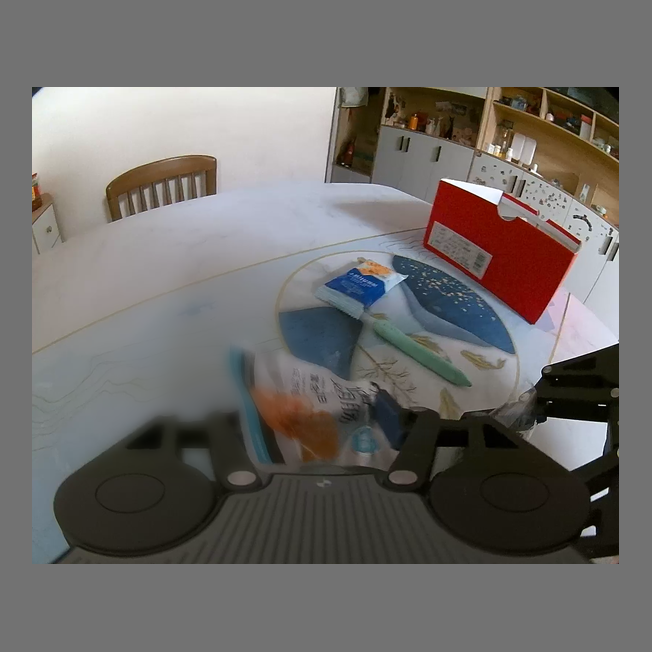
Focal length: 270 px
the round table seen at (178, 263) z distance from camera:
27 centimeters
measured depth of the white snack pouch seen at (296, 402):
13 centimeters
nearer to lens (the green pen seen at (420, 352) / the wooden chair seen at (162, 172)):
The green pen
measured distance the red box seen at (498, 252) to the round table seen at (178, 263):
39 centimeters
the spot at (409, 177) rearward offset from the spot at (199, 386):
191 centimeters
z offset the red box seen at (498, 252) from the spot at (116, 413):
15 centimeters
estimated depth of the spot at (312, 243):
33 centimeters
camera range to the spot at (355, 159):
248 centimeters
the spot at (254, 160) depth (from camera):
101 centimeters
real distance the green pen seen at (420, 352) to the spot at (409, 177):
242 centimeters
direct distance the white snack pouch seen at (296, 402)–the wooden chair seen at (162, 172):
104 centimeters
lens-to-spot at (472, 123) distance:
158 centimeters
